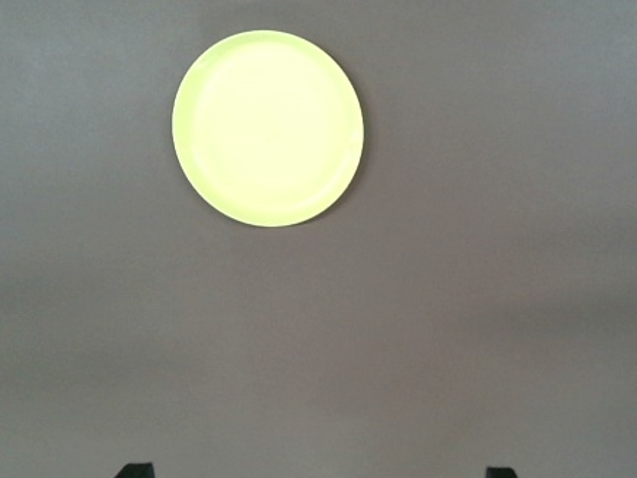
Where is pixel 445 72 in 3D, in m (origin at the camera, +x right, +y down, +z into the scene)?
(0.125, -0.162, 0.549)

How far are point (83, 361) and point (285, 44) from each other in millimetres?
413

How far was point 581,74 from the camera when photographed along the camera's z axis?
0.537 meters

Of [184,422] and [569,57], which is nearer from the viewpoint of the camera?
[569,57]

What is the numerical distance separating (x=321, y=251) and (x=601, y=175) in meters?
0.300

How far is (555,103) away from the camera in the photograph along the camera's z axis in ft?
1.787

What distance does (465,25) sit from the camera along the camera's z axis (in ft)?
1.765

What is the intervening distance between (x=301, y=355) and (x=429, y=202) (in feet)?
0.724

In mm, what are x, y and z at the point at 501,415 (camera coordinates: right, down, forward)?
(212, 204, 619)

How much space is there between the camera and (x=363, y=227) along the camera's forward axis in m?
0.587

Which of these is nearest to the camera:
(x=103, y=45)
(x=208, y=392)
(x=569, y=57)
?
(x=569, y=57)

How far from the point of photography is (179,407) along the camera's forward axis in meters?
0.649

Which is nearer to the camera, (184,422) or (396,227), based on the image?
(396,227)

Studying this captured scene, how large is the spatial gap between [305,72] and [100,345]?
37.4cm

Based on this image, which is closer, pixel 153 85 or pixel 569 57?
pixel 569 57

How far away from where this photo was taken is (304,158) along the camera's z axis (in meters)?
0.575

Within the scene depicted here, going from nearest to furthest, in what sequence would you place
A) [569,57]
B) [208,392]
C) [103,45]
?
1. [569,57]
2. [103,45]
3. [208,392]

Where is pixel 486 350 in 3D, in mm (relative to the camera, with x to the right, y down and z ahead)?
(187, 124, 604)

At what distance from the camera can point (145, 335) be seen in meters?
0.633

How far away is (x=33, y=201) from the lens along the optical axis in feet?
2.002

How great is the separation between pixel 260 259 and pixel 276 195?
0.233 ft

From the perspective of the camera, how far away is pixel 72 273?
24.58 inches
